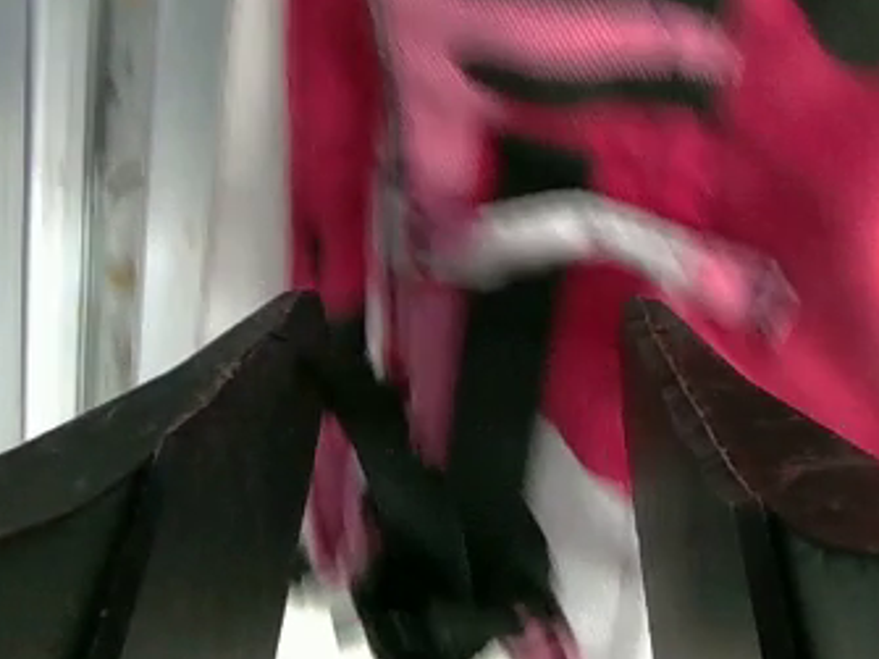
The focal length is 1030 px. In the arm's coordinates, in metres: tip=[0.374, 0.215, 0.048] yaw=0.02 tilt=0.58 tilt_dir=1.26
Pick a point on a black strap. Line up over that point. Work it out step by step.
Black strap: pixel (457, 576)
Going straight down, the gripper lands at: (467, 322)
Offset right in the image ≈ -0.004 m
Offset up in the image ≈ -0.037 m
Image right, in the arm's axes = (cos(yaw), sin(yaw)) = (cos(0.02), sin(0.02)) = (1.000, 0.020)
Image up, in the arm's axes = (-sin(yaw), cos(yaw)) = (-0.020, 1.000)
Move = offset right · image right + offset up · image up = -0.004 · (1.000, 0.020) + (-0.037) · (-0.020, 1.000) = (-0.003, -0.037) m
Goal = tip + move = (0.374, 0.215) + (-0.003, -0.037) = (0.371, 0.178) m
Length of the move = √((-0.003)² + (-0.037)²) = 0.037 m
Lined up already (within 0.02 m)? 0.037 ≥ 0.02, so no
